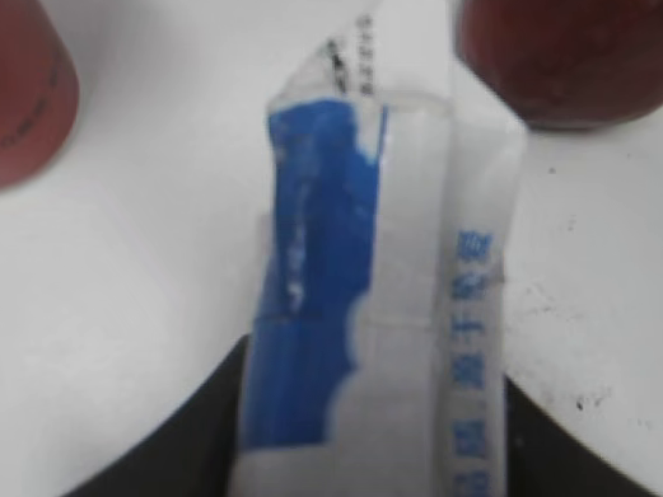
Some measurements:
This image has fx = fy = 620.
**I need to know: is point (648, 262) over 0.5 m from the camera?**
no

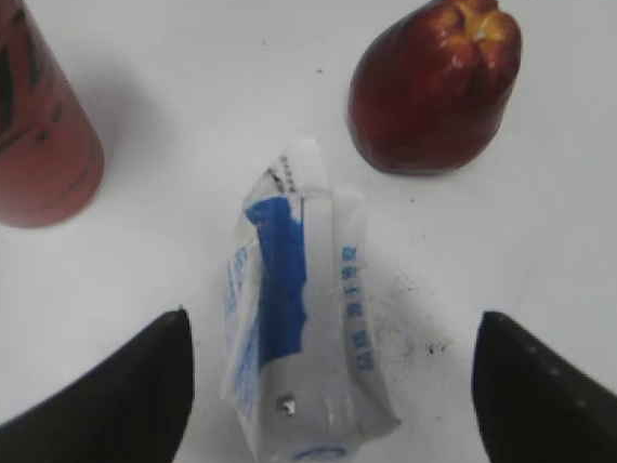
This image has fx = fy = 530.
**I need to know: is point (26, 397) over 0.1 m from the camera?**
yes

